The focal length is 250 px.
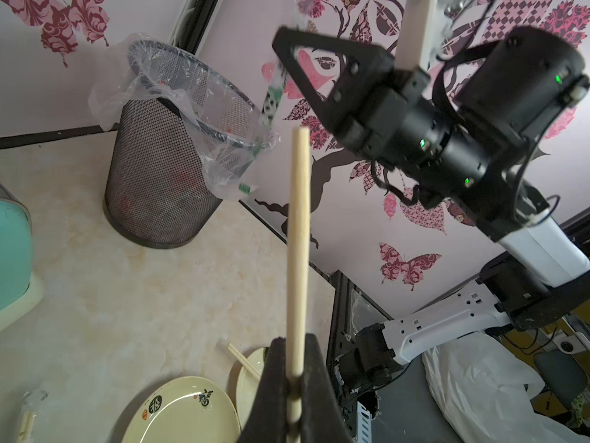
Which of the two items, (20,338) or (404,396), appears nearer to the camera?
(20,338)

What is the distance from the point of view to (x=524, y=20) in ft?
1.65

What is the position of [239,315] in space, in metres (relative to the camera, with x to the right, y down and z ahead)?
(-0.111, 0.174, 0.497)

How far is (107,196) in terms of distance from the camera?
43.0 cm

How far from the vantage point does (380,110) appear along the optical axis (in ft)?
0.57

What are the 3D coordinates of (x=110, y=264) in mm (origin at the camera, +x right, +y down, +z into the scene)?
(-300, 65, 397)

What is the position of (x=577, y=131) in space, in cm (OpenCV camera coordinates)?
(62.8, -18.7, 55.7)

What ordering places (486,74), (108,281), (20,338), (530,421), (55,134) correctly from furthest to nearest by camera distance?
(530,421) → (55,134) → (108,281) → (20,338) → (486,74)

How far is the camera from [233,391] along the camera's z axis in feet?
1.32

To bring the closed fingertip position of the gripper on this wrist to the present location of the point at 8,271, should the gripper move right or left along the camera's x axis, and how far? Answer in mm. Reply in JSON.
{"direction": "left", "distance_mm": 273}

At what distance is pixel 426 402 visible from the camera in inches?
27.86

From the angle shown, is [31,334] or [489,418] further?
[489,418]

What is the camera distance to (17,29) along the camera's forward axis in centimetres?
36.2

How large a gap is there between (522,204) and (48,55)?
726 millimetres

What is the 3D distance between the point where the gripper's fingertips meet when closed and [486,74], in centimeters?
24.1

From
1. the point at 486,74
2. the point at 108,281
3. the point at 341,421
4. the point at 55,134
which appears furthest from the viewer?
the point at 55,134

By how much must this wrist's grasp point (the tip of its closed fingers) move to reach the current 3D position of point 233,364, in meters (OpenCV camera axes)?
(-0.104, 0.181, 0.333)

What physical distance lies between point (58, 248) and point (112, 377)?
0.20 meters

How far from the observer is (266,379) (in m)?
0.07

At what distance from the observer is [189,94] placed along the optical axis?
1.538 feet

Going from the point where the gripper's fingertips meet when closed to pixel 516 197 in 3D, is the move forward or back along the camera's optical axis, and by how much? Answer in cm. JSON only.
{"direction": "forward", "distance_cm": 12.9}

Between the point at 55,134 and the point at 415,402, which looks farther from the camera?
the point at 415,402

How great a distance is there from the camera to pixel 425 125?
19.9cm

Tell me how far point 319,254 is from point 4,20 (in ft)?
2.67

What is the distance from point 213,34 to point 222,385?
0.76 m

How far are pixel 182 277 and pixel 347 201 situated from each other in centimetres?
48.8

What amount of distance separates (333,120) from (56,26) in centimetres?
54.0
